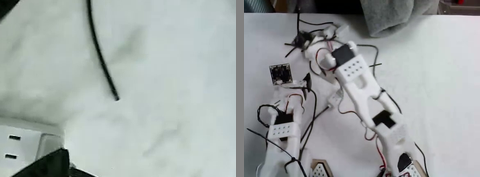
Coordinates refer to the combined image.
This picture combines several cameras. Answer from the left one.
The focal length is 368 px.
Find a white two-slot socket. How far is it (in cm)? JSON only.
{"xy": [16, 143], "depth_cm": 22.5}
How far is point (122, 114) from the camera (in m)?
0.23
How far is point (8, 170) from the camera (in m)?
0.23
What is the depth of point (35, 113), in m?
0.23
